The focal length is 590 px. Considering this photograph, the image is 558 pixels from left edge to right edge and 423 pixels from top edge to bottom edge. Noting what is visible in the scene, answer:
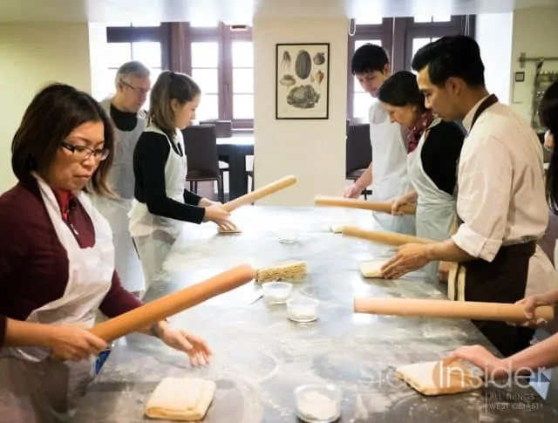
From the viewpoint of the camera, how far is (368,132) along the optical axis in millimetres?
5297

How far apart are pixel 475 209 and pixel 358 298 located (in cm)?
47

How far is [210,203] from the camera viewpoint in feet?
9.25

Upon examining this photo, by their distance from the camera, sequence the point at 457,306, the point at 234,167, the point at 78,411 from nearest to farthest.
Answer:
the point at 78,411 → the point at 457,306 → the point at 234,167

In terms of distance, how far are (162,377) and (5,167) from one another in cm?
401

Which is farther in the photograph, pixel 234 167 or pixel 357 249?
pixel 234 167

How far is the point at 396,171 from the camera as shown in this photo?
9.98 ft

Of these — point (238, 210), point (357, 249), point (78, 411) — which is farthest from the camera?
point (238, 210)

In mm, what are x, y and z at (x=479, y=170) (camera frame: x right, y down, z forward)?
(538, -110, 1597)

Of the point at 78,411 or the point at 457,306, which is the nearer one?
the point at 78,411

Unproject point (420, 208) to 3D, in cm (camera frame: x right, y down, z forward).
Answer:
(54, -1, 228)

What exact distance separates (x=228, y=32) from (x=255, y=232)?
18.7 feet

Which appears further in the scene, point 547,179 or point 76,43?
point 76,43

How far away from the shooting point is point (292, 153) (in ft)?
14.8

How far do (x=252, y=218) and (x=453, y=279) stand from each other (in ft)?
4.37

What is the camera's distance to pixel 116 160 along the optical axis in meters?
3.29

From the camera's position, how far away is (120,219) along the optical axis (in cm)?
340

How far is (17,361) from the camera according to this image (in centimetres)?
125

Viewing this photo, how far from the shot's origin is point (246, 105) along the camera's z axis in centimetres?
805

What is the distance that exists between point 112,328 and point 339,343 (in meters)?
0.54

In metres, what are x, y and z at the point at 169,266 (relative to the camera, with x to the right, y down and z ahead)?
(-0.39, 0.19, 2.09)

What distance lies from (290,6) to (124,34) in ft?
14.7

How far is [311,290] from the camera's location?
1.84 m
